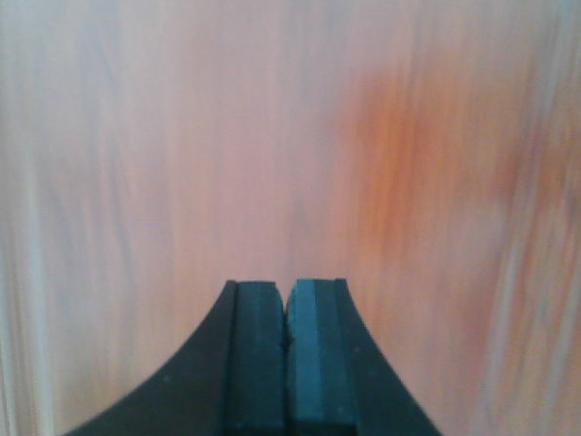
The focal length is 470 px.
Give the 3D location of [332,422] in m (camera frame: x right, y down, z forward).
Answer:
(0.006, 0.029, 0.069)

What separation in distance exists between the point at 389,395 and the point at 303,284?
3.2 cm

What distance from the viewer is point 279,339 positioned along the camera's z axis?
8.7cm

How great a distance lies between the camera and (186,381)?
0.238 feet

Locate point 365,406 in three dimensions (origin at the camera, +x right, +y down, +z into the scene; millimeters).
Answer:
(11, 27, 71)

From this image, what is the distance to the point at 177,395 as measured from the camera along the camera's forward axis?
0.069m

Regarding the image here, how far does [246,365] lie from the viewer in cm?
8.0

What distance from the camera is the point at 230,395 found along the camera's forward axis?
0.073 m

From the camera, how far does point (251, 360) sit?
81 millimetres

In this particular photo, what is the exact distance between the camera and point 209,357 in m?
0.079

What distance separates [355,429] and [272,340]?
0.024 m

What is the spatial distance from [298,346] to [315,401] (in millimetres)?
13

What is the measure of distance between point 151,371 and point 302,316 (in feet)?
1.063

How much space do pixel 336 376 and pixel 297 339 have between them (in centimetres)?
1.1

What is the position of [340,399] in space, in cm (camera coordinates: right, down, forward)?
(0.7, 2.7, 7.3)

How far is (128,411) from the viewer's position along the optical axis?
6.6cm

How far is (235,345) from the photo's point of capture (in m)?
0.084
